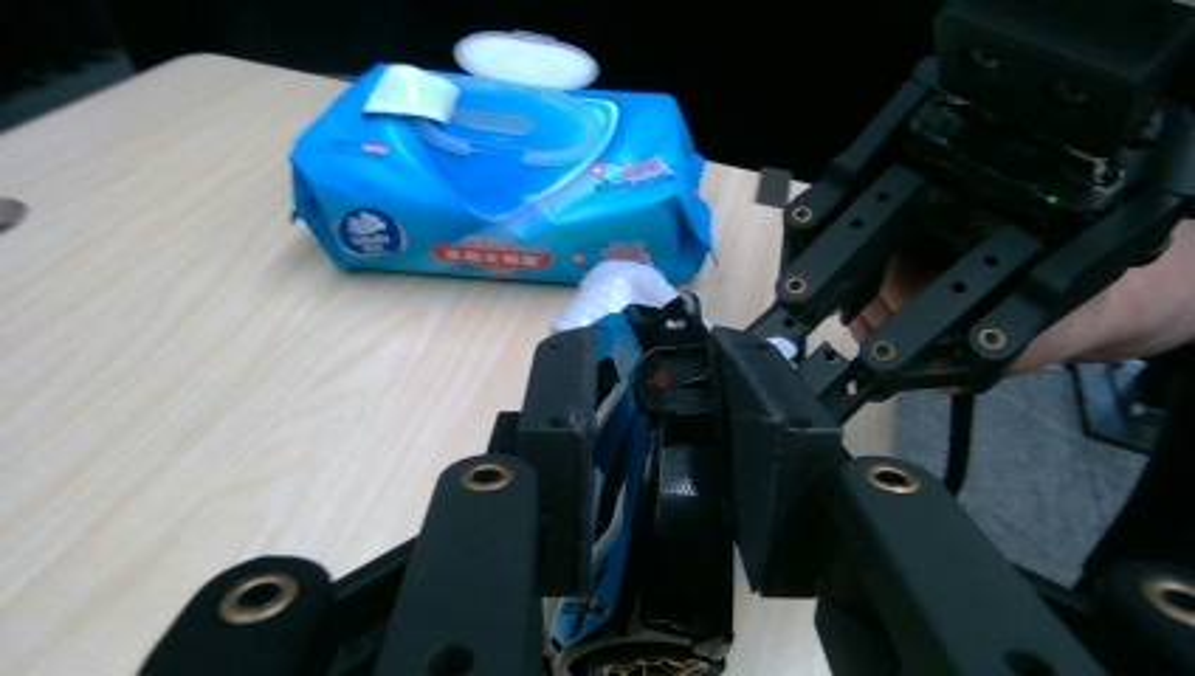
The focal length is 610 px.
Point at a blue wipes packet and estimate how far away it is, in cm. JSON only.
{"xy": [474, 176], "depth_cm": 30.0}
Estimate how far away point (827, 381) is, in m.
0.14
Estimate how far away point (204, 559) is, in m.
0.22
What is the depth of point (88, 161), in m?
0.40
